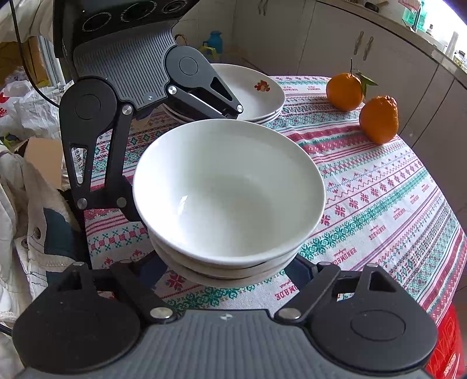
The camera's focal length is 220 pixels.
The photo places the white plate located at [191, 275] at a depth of 0.10 m.
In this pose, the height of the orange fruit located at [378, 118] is 0.08 m.
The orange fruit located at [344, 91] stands 0.07 m high.
